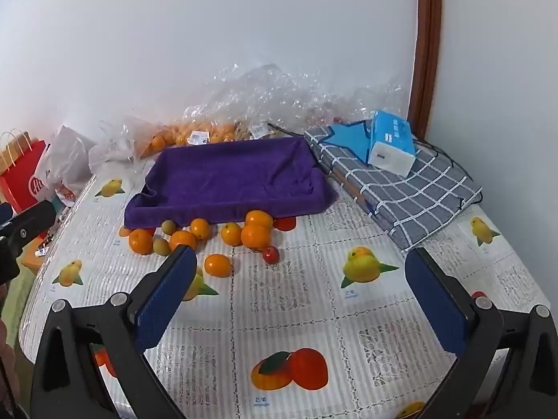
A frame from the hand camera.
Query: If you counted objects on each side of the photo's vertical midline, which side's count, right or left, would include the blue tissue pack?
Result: Right
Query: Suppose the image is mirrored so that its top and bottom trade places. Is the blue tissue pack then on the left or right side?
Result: Right
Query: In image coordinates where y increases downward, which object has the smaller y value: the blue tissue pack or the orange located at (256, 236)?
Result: The blue tissue pack
